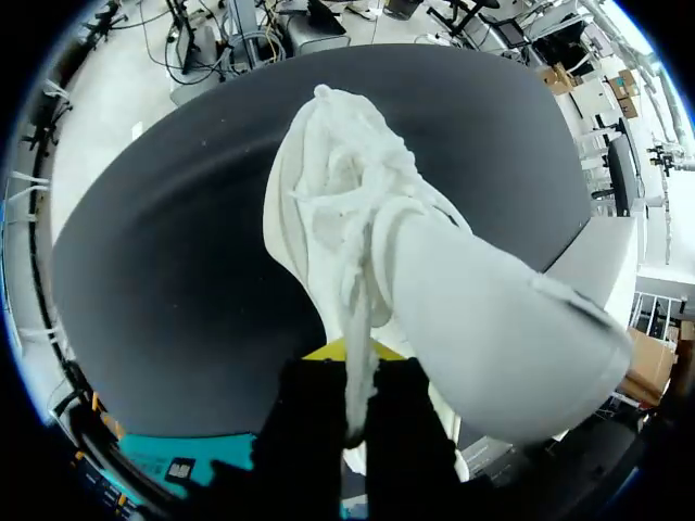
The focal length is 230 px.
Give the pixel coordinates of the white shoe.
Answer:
[434,272]

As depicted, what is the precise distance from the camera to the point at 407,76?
216mm

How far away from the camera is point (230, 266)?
0.650ft

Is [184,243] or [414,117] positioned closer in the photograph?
[184,243]

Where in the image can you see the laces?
(342,185)

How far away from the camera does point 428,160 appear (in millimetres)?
226

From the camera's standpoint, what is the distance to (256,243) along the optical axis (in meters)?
0.201

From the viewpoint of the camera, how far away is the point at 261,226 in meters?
0.201

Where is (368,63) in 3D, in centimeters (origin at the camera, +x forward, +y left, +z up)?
(20.7, -1.9, 23.5)

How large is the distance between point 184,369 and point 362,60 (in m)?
0.434

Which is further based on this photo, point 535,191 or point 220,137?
point 535,191

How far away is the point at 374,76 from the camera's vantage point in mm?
209

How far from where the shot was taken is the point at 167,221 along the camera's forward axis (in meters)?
0.181

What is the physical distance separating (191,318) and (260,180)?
6.36 inches

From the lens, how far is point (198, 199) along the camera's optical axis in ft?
0.613

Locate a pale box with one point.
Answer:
(603, 255)

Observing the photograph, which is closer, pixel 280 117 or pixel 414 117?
pixel 280 117

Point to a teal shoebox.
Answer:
(153, 470)

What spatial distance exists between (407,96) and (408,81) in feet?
0.085

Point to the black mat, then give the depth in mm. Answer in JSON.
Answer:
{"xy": [175, 250], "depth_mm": 185}

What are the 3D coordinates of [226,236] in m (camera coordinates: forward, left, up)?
(0.195, 0.121, 0.018)

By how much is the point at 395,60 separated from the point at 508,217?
257 mm
